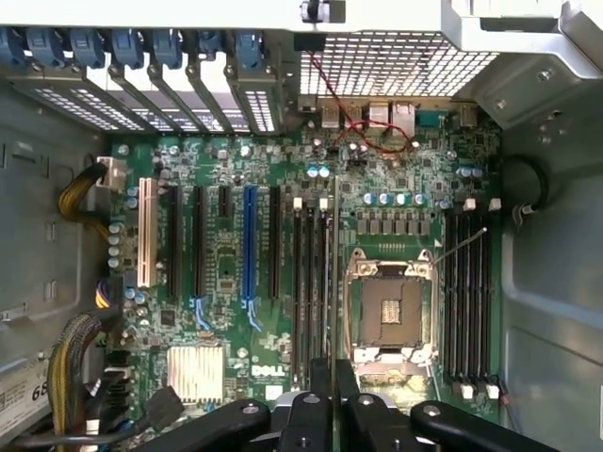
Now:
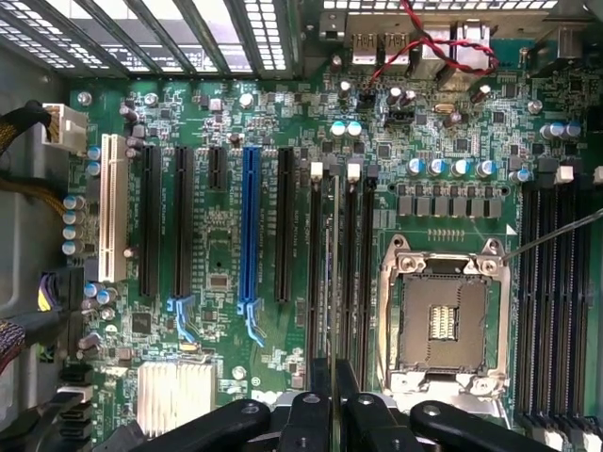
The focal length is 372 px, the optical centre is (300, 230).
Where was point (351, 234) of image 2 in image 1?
[324, 248]
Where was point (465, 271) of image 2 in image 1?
[406, 273]
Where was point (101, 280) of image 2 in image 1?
[139, 285]
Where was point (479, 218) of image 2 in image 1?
[415, 235]
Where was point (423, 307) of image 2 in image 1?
[376, 300]
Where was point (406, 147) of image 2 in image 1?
[362, 184]
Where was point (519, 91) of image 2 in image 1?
[441, 144]
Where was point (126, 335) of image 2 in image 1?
[156, 327]
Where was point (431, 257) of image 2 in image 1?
[381, 264]
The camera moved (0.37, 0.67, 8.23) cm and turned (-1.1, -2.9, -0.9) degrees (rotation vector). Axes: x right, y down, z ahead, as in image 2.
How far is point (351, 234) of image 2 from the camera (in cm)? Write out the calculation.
Same point in image 1: (324, 248)
Lens distortion: small
Without the rotation = (324, 248) rotated by (1.1, 2.9, 0.9) degrees = (343, 241)
Parallax in x = 343 − 351 = -8 px, too small to triangulate
Estimated depth ≈ 22.0 cm
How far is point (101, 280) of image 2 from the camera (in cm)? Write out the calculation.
Same point in image 1: (139, 285)
Lens distortion: small
Without the rotation = (139, 285) rotated by (1.1, 2.9, 0.9) degrees = (161, 274)
Parallax in x = 161 − 101 = 60 px
Pixels from centre = 161 − 300 = -139 px
Depth = (focal length × move right − pixels from centre × move ahead) ÷ parallax = (372 × 0.37 − (-139) × 8.23) ÷ 60 = (137.64 − (-1143.97)) ÷ 60 = 1281.61 ÷ 60 = 21.4 cm
